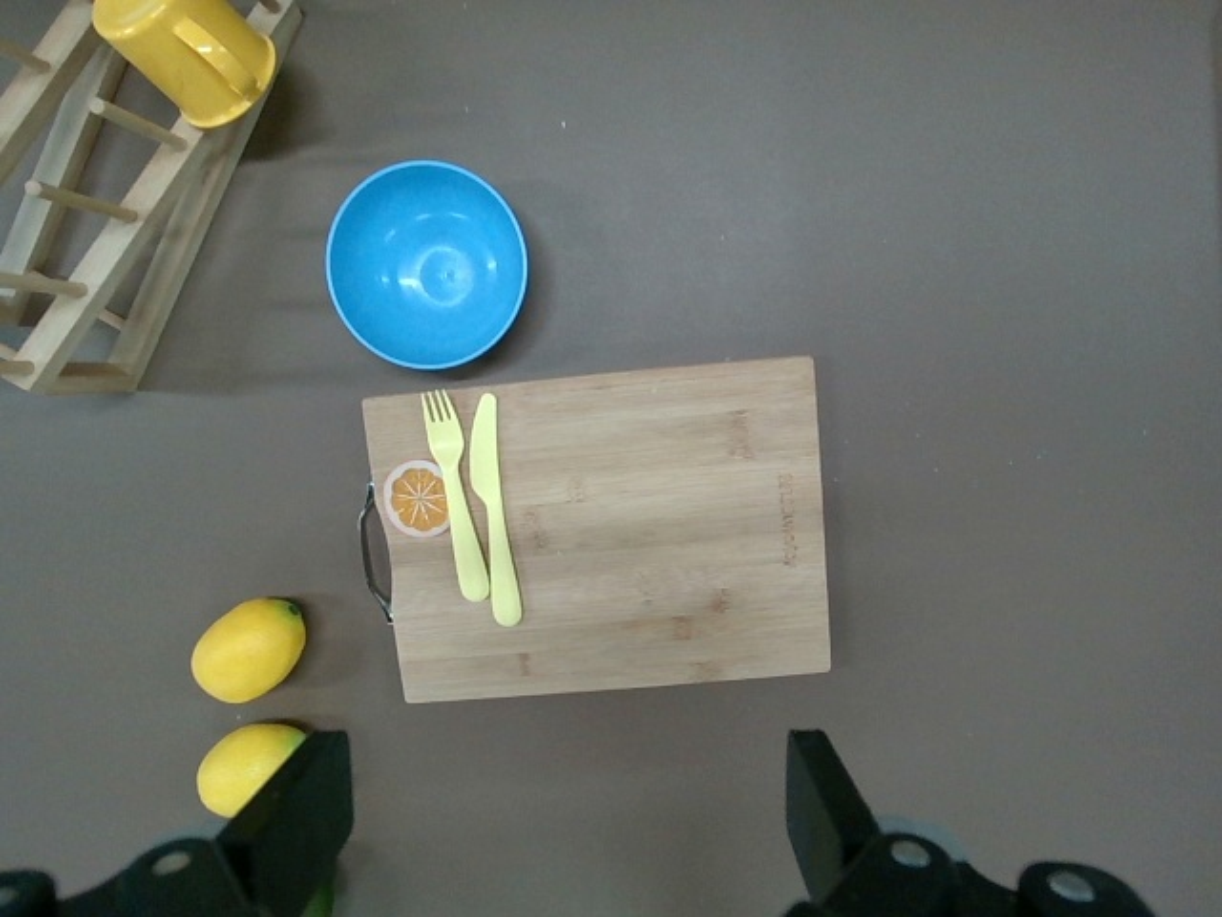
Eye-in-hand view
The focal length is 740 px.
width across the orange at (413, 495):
0.04 m
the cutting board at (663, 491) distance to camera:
0.54 m
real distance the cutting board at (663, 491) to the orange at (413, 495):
0.18 m
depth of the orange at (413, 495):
0.54 m
